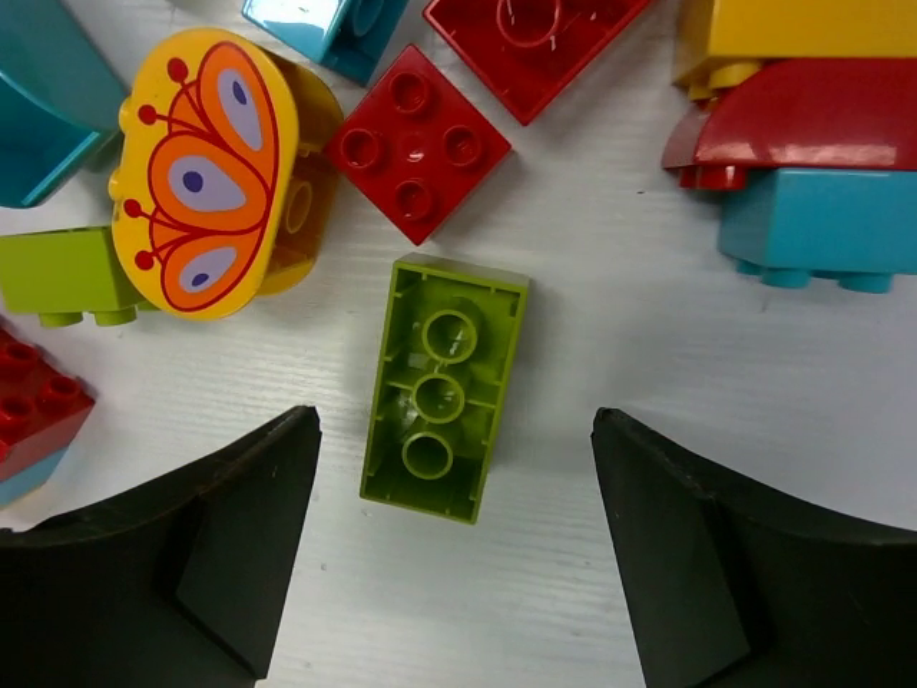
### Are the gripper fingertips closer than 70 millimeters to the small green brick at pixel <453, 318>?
Yes.

